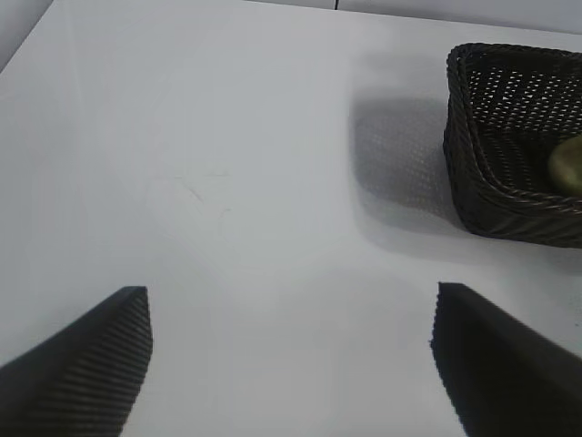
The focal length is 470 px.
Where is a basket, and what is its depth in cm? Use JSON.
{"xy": [516, 95], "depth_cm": 48.8}
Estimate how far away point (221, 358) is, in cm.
34.9
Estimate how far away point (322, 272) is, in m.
0.403
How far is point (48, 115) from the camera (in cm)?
48.8
